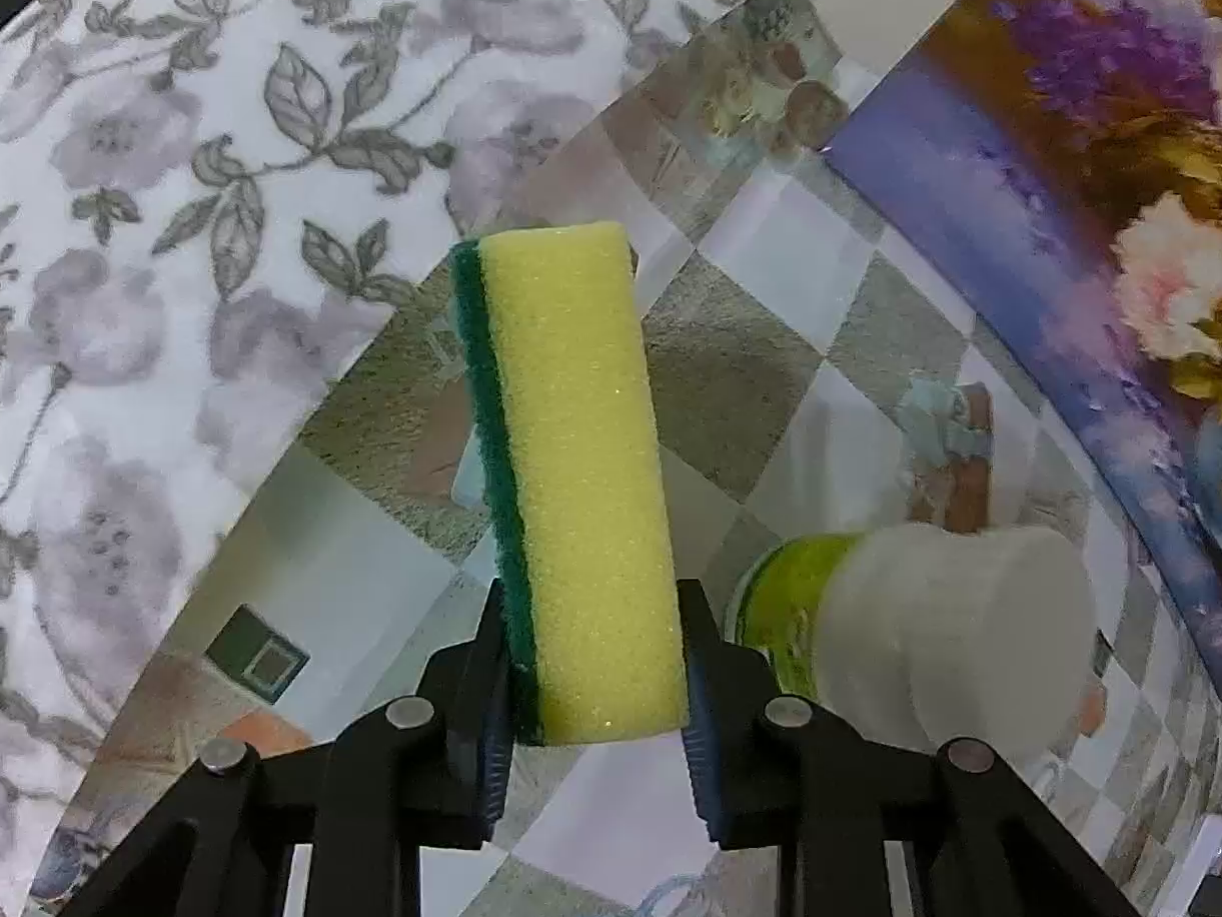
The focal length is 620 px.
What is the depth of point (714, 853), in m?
0.172
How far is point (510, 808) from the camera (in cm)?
16.1
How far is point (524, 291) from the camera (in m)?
0.104
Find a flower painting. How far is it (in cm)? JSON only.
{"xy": [1018, 138], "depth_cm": 18.1}
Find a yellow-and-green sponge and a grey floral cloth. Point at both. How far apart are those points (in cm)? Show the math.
Yellow-and-green sponge: at (550, 328), depth ~ 10.5 cm
Grey floral cloth: at (122, 256), depth ~ 16.1 cm
Difference in the image plane ~ 16.2 cm
Depth difference = 16.1 - 10.5 = 5.6 cm
Total distance = sqrt(difference in the image plane**2 + depth difference**2) = sqrt(16.2**2 + 5.6**2) = 17.1 cm
